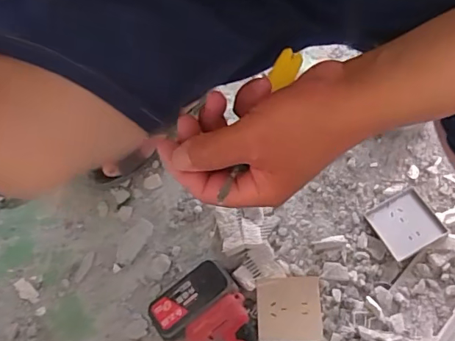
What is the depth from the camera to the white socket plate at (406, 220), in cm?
68.1
